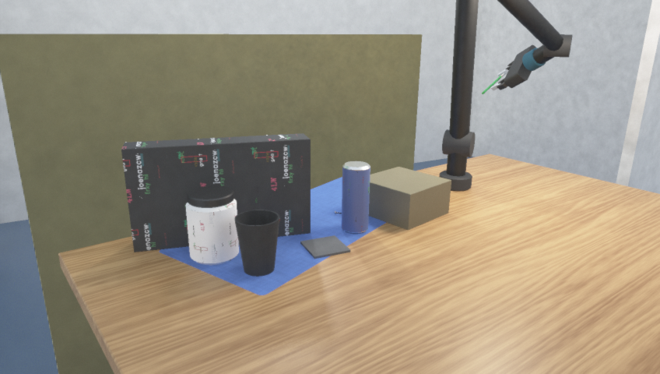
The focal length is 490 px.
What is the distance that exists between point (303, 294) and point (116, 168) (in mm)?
709

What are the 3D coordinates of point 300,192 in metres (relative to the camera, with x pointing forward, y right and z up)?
(0.917, -0.055, -0.011)

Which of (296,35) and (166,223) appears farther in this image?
(296,35)

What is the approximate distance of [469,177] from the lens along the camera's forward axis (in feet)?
3.95

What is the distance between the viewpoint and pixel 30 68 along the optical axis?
104.3 cm

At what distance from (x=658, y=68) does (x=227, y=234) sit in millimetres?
1449

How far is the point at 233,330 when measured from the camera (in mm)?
642

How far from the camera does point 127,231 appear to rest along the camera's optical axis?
125.9cm

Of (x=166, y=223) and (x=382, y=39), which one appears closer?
(x=166, y=223)

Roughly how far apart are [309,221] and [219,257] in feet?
0.65

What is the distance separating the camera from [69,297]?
47.72 inches

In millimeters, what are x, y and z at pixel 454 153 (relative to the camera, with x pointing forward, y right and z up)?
(1193, 303, 81)

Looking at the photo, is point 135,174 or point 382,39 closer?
point 135,174

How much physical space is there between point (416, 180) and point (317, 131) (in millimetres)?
584

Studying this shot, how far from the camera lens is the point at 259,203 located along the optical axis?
90.0 cm

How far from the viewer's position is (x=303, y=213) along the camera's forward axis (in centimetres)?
93.1

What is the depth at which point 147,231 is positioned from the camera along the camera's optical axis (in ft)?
2.81
